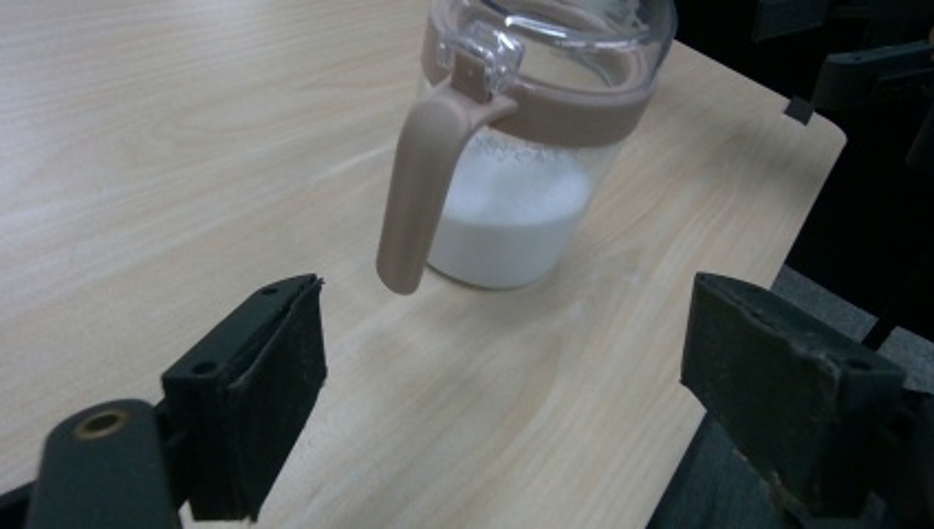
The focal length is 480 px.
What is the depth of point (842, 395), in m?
0.06
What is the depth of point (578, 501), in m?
0.15
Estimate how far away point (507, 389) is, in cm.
17.4
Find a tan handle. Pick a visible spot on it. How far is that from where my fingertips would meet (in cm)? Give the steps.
Where the fingertips would meet: pixel (510, 292), depth ~ 11.2 cm
Tan handle: pixel (459, 106), depth ~ 12.5 cm
Forward = object depth - fingertip depth = 12.5 - 11.2 = 1.3 cm
Right of the fingertips ~ -1.2 cm
Down from the fingertips ~ -4.8 cm
Straight-line distance = sqrt(forward**2 + right**2 + down**2) = sqrt(1.3**2 + (-1.2)**2 + (-4.8)**2) = 5.1 cm
